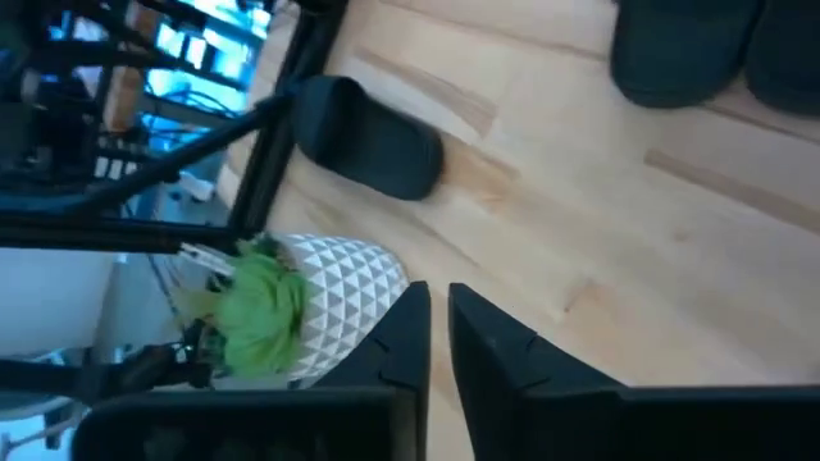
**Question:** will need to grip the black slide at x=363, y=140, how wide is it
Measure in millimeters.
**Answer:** Somewhere near 88 mm.

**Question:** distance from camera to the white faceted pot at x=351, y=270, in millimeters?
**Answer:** Its depth is about 364 mm.

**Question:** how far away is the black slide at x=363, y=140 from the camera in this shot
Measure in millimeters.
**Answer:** It's about 450 mm away.

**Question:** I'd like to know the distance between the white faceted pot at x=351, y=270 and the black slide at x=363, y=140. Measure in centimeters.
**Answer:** Straight line: 15.7 cm.

